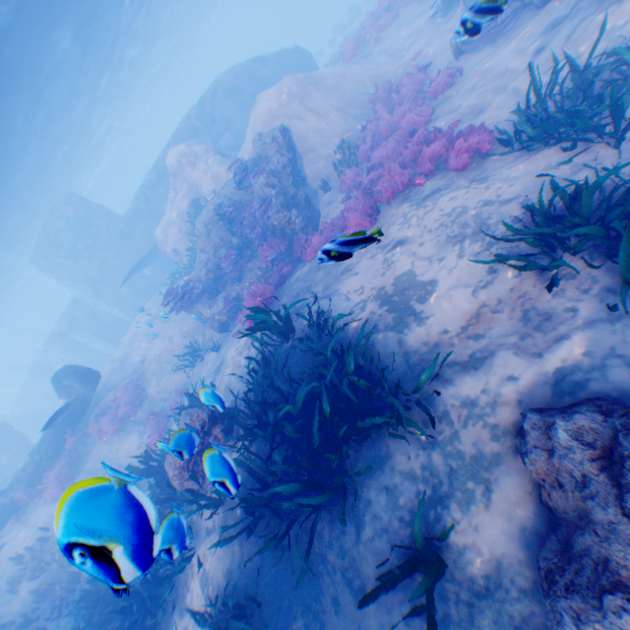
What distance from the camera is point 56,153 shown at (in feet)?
84.9

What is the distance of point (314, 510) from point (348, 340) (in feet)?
9.63

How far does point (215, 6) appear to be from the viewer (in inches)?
1703

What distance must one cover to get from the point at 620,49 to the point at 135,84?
41659 mm

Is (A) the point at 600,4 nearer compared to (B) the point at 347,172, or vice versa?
(A) the point at 600,4

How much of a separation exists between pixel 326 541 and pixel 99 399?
15545 mm

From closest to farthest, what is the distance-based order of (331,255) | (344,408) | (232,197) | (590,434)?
(331,255) < (590,434) < (344,408) < (232,197)

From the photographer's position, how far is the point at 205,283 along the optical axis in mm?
14195

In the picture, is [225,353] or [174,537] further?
[225,353]

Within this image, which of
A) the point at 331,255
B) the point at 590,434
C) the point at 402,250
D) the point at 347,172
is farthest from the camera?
the point at 347,172

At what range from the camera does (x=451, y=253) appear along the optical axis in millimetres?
6254

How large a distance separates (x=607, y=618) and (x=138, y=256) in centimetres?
3155

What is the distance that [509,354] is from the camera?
4570 mm

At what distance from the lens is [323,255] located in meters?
2.86

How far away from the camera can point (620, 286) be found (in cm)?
394

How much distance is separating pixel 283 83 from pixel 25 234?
3338 centimetres

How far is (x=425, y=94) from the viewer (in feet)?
37.3

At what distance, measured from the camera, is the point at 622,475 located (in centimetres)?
278

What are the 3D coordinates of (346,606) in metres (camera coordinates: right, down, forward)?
(0.45, 4.14, 4.47)

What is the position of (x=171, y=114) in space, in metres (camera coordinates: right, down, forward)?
(-33.50, -46.86, 73.69)

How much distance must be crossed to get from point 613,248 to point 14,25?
21.7 metres

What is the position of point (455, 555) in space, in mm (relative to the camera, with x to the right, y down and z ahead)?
(1788, 3068, 4016)

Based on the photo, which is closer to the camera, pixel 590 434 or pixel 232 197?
pixel 590 434
